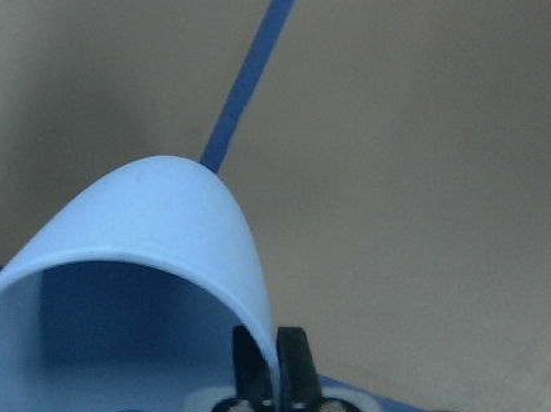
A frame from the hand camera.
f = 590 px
Which way must you shift to be aligned with the cup seen at (109, 317): left or right? Reply in plain English. Left for the cup seen at (109, 317).
How far should the end effector advance along its axis to be level with the cup seen at (109, 317)? Roughly is fine. Reply in plain English. About 5 cm along the axis.
